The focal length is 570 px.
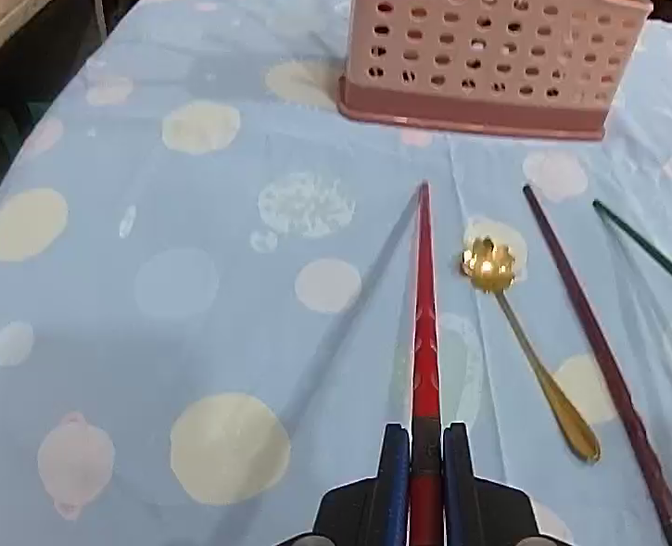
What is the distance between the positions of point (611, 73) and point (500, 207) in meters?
0.128

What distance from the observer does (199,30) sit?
0.424m

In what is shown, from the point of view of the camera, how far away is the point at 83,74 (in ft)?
1.260

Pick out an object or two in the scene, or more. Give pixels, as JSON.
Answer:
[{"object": "red chopstick", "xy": [424, 330]}]

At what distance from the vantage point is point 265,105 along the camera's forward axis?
1.151ft

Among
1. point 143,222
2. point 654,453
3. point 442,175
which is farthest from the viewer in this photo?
point 442,175

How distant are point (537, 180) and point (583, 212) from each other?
0.113 ft

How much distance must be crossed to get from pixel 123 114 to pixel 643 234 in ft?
1.078

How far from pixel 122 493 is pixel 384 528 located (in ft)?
0.496

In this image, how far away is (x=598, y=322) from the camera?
0.249 meters

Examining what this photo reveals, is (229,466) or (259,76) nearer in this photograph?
(229,466)

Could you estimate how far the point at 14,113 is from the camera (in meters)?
0.619

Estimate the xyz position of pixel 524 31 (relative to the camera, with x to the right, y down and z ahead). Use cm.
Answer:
(10.5, -14.3, 29.8)

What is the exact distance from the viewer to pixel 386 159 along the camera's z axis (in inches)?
12.72

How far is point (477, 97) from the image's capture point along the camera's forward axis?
33.3 cm

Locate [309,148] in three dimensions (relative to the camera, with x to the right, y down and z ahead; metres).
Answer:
(-0.017, -0.072, 0.326)

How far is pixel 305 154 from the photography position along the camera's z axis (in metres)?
0.323

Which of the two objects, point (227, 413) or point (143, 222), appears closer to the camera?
point (227, 413)
